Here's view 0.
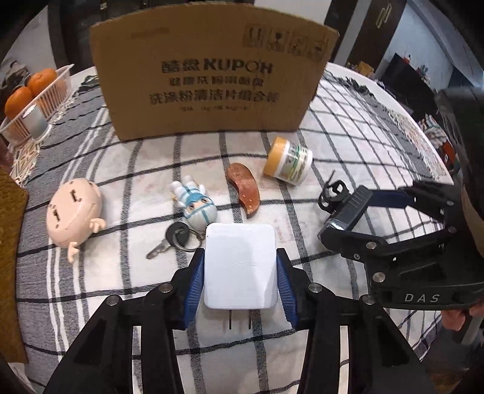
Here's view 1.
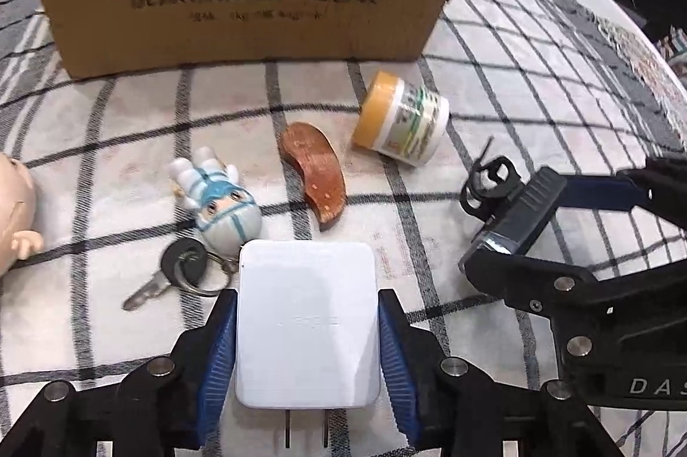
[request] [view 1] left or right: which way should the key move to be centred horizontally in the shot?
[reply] Right
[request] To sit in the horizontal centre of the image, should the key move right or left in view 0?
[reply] Right
